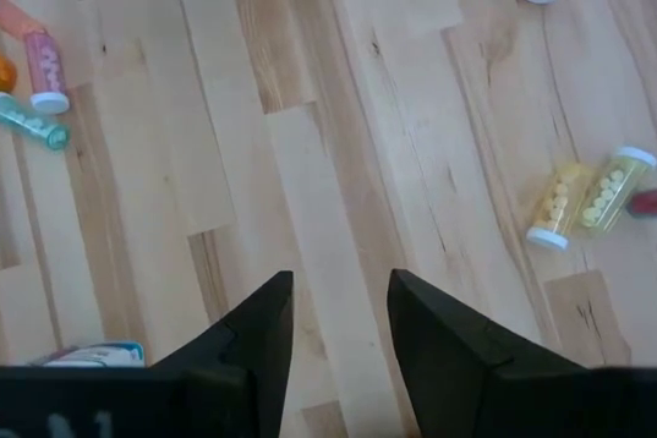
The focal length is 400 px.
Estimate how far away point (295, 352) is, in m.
0.315
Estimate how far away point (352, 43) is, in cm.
32.3
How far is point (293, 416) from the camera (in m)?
0.313
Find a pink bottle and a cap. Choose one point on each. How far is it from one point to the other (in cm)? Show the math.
Pink bottle: at (50, 102), depth ≈ 32.1 cm
Cap: at (540, 236), depth ≈ 28.7 cm
Offset in the image plane ≈ 39.5 cm
Depth offset = 32.1 - 28.7 = 3.4 cm
Straight-line distance = √(offset in the image plane² + depth offset²) = √(39.5² + 3.4²) = 39.6 cm
